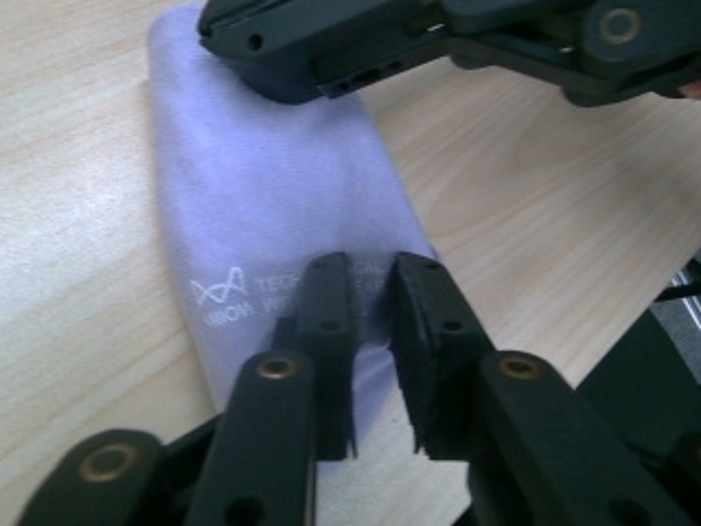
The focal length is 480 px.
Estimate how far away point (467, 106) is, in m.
0.154
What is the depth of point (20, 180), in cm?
10.4
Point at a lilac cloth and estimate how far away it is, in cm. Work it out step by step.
Position in the image: (283, 191)
Edges: (164, 226), (411, 207)
Apparent size = √((411 − 164)² + (226 − 207)²) = 248 px
True size ≈ 4.9 cm
Distance = focal length × true size / apparent size = 480 × 4.9 / 248 = 9.5 cm
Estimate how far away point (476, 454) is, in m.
0.071
